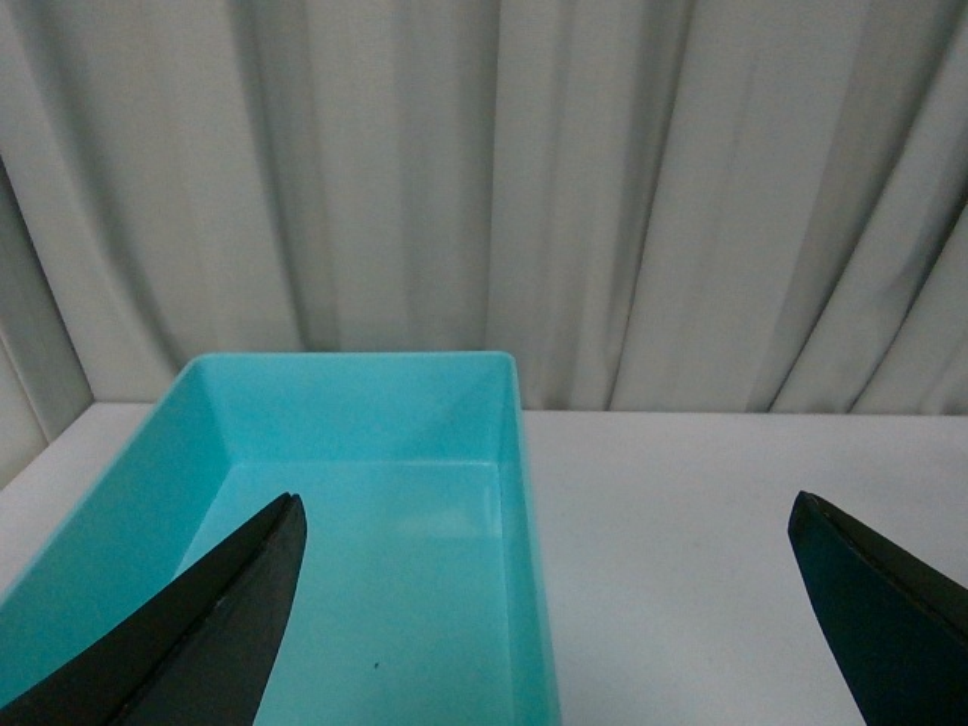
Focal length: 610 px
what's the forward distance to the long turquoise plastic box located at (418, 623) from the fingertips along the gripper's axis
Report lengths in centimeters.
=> Around 16.5 cm forward.
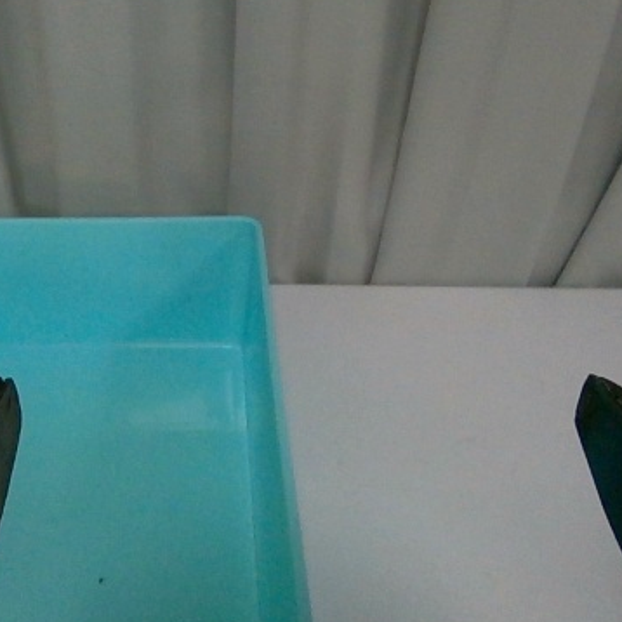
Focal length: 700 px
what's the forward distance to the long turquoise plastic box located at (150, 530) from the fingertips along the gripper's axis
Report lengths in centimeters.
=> Around 16.2 cm forward.
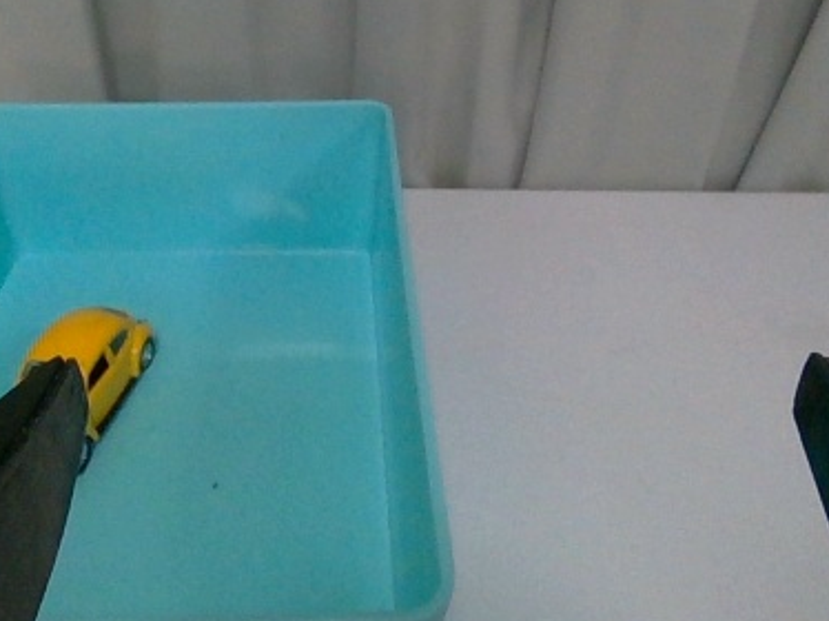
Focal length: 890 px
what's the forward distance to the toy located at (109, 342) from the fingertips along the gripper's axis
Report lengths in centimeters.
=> Around 24.2 cm forward.
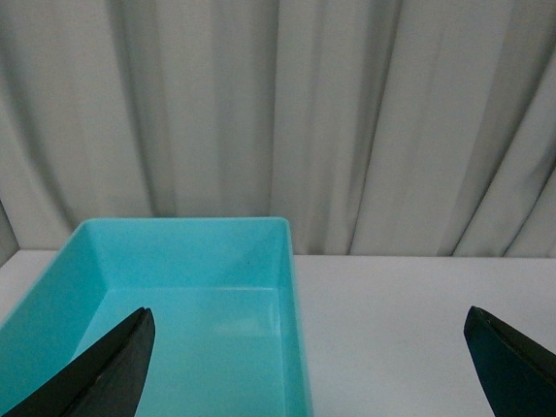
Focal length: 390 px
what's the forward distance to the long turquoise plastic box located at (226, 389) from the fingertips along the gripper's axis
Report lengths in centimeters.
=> Around 16.6 cm forward.
